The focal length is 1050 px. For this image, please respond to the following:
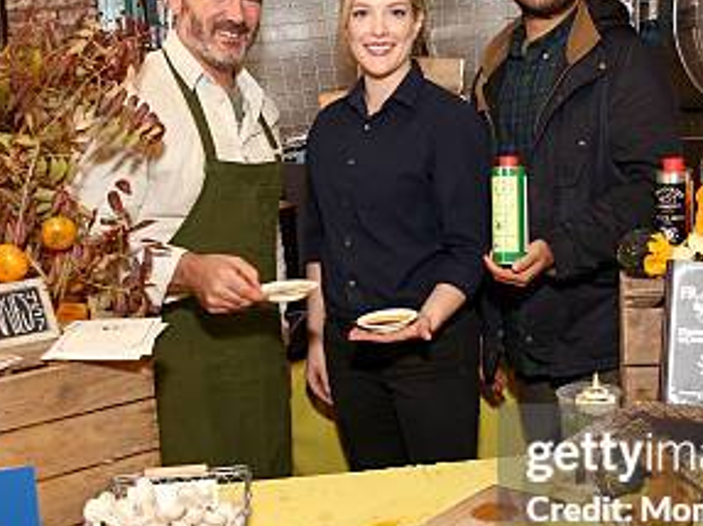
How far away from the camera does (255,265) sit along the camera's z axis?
8.55 feet

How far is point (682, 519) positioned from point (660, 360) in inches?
15.0

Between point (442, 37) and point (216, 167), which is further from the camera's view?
point (442, 37)

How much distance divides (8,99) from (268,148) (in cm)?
87

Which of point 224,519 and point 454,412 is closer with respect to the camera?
point 224,519

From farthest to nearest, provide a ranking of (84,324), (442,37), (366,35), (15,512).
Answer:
(442,37), (366,35), (84,324), (15,512)

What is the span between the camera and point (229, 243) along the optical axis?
2528 millimetres

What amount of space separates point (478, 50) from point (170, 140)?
1.61 meters

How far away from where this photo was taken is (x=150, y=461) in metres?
1.79

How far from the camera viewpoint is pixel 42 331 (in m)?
1.78

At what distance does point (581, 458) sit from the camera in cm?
162

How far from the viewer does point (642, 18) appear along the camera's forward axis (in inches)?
150

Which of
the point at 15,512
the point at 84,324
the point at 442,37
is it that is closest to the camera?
the point at 15,512

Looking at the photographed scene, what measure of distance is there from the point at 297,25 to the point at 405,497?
7.36 feet

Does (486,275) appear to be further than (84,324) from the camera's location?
Yes

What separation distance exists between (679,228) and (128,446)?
1.04 m

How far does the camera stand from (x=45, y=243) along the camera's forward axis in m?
1.89

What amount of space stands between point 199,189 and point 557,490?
1.18 meters

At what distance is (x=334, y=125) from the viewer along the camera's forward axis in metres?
2.54

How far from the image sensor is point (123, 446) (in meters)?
1.76

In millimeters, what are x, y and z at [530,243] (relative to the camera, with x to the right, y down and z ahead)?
(407, -44, 2389)

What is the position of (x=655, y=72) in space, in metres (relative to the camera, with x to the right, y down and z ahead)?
(0.71, -0.45, 2.47)

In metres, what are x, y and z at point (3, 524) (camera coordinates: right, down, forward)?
(-0.42, 0.31, 1.25)
